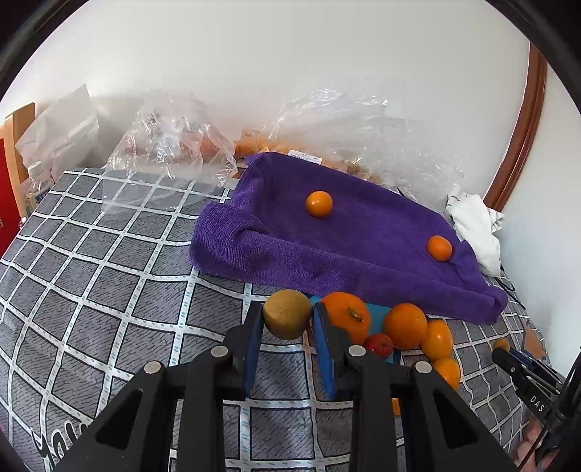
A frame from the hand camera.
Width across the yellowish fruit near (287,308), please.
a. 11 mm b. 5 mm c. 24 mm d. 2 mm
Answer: c
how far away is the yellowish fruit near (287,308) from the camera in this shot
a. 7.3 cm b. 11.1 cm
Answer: b
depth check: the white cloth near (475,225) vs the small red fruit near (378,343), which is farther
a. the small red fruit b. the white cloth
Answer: b
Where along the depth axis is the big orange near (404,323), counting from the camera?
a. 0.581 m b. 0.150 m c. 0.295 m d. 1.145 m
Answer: b
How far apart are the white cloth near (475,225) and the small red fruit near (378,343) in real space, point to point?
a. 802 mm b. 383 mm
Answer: b
